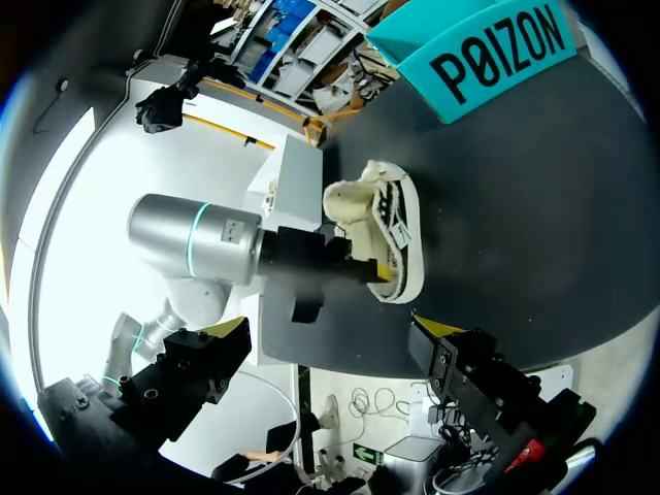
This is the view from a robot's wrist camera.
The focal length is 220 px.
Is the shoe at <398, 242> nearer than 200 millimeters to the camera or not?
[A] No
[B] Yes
A
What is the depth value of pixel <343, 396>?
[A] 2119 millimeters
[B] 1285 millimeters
B
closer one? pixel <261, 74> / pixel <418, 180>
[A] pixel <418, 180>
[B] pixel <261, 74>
A
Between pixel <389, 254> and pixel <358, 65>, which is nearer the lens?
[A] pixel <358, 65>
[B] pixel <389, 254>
B
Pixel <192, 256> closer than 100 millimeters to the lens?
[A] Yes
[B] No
B
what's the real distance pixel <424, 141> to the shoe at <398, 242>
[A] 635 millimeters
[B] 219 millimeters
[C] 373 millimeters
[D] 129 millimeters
B
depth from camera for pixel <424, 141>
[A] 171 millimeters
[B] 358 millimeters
B
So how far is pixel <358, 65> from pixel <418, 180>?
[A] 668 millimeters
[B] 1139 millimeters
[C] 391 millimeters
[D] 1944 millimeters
D
